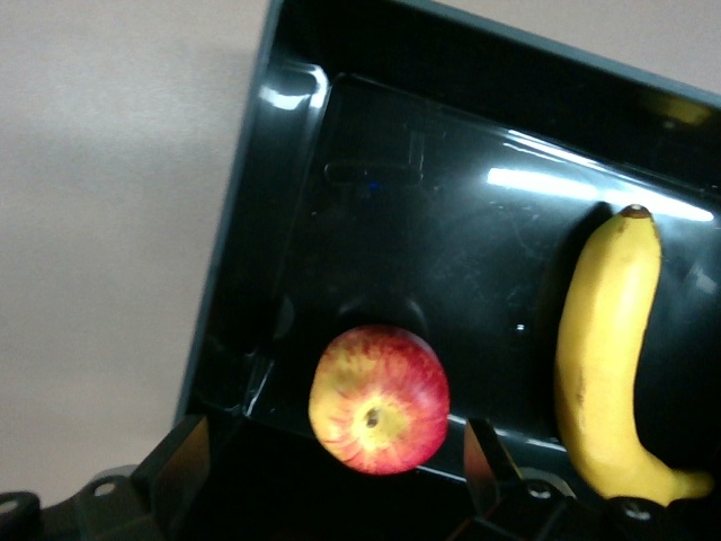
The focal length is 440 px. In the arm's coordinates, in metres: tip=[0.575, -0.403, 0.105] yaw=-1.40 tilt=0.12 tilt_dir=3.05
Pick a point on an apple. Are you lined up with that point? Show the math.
Apple: pixel (379, 406)
Where the gripper would land: (344, 390)
Offset right in the picture ≈ 0.017 m
Offset up in the picture ≈ -0.008 m
Picture right, in the arm's axes = (cos(yaw), sin(yaw)) = (cos(-1.40), sin(-1.40)) = (0.170, -0.985)
Picture up, in the arm's axes = (-sin(yaw), cos(yaw)) = (0.985, 0.170)
Move = offset right · picture right + offset up · picture up = 0.017 · (0.170, -0.985) + (-0.008) · (0.985, 0.170) = (-0.005, -0.018) m
Goal = tip + move = (0.575, -0.403) + (-0.005, -0.018) = (0.570, -0.421) m
Length of the move = √((-0.005)² + (-0.018)²) = 0.019 m
Lined up (within 0.02 m)? 0.019 < 0.02, so yes
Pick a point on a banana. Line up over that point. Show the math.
Banana: pixel (612, 292)
Where the gripper would land: (344, 390)
Offset right in the picture ≈ 0.136 m
Offset up in the picture ≈ 0.040 m
Picture right, in the arm's axes = (cos(yaw), sin(yaw)) = (cos(-1.40), sin(-1.40)) = (0.170, -0.985)
Picture up, in the arm's axes = (-sin(yaw), cos(yaw)) = (0.985, 0.170)
Move = offset right · picture right + offset up · picture up = 0.136 · (0.170, -0.985) + 0.040 · (0.985, 0.170) = (0.063, -0.127) m
Goal = tip + move = (0.575, -0.403) + (0.063, -0.127) = (0.638, -0.530) m
Length of the move = √(0.063² + (-0.127)²) = 0.142 m
Already lined up (within 0.02 m)? 0.142 ≥ 0.02, so no
